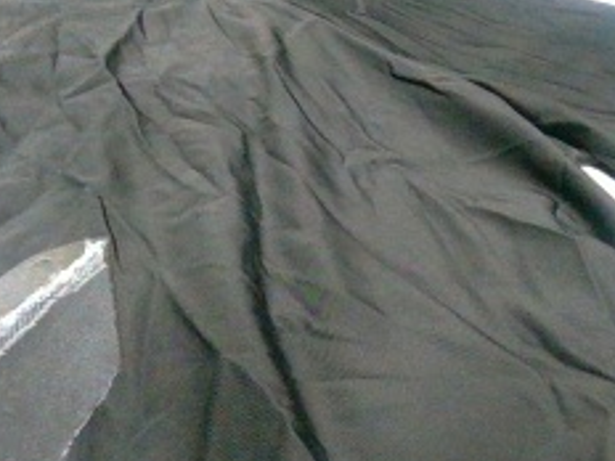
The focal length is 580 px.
Looking at this photo, is the spot at pixel (125, 459) or the spot at pixel (565, 369) farther from where the picture was taken?
the spot at pixel (565, 369)

Looking at this photo, would you say the spot at pixel (457, 430) is nearer to the camera than the spot at pixel (255, 173)? Reply YES or NO.
YES

the depth at the spot at pixel (430, 9)?
317 mm

Is distance camera to the spot at pixel (430, 245) smaller than 100 mm? Reply YES or NO.
NO

Find the distance between the spot at pixel (144, 165) and the camera.
207 mm

Distance between the spot at pixel (125, 459) and the spot at pixel (255, 173) please
106 mm

